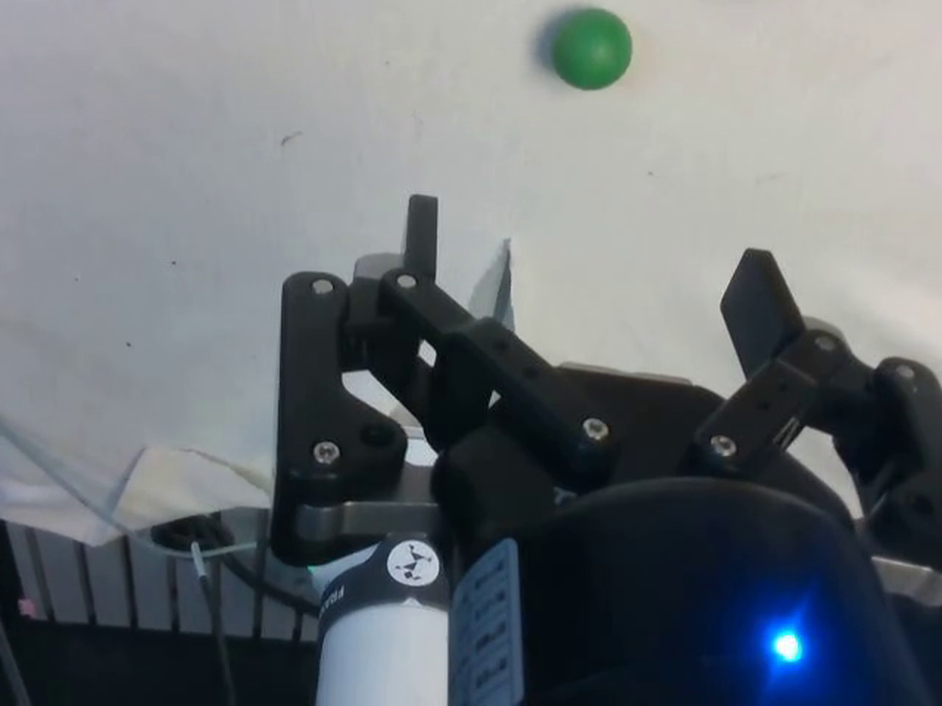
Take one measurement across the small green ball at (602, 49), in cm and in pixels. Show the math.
Physical size ≈ 4.2 cm
Edge pixels: (552, 49), (632, 49)
Apparent size = 632 - 552 = 80 px
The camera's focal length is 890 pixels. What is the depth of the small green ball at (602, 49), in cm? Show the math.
Depth = focal length * physical size / apparent size = 890 * 4.2 / 80 = 46.7 cm
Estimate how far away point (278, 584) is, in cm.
84.0
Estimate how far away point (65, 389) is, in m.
0.682
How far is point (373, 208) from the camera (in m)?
0.579
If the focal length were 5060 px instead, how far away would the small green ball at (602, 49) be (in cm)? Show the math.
Depth = focal length * physical size / apparent size = 5060 * 4.2 / 80 = 265.6 cm
